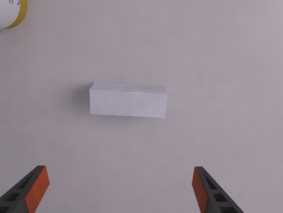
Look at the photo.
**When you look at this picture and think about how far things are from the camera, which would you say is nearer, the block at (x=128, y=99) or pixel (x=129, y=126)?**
The block at (x=128, y=99).

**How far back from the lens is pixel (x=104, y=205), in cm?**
32.1 cm.

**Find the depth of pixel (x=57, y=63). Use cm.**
23.9 cm.

